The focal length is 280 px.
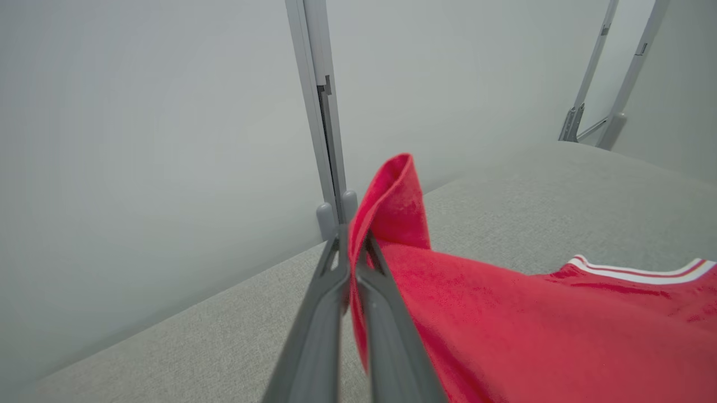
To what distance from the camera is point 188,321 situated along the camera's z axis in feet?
0.924

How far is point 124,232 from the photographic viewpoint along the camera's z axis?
425 millimetres

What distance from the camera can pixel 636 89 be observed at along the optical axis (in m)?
0.851

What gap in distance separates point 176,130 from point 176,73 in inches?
3.13

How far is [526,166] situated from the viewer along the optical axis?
45.4 cm

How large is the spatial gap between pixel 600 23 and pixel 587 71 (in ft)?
0.522

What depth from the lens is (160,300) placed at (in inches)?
20.18

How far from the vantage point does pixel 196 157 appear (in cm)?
43.2

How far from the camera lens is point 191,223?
0.478m

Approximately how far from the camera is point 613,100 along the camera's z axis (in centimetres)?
100.2

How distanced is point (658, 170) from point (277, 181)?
2.132ft

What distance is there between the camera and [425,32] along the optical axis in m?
0.550

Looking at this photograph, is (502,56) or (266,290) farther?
(502,56)

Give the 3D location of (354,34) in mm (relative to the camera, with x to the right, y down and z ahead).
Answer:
(-3, -282, 481)

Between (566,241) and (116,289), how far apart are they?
671 mm

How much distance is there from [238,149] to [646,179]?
2.111 ft

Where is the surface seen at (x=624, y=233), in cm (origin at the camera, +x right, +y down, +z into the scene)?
(30.9, 4.4, 30.5)

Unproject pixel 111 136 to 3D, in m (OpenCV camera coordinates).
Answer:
(-0.330, -0.079, 0.361)

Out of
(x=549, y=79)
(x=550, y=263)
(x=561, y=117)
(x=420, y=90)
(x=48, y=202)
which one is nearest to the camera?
(x=550, y=263)

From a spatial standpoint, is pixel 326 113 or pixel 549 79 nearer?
pixel 326 113

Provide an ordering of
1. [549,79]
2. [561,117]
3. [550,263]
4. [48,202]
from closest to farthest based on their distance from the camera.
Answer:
[550,263]
[48,202]
[549,79]
[561,117]

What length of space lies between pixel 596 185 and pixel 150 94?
63.8cm
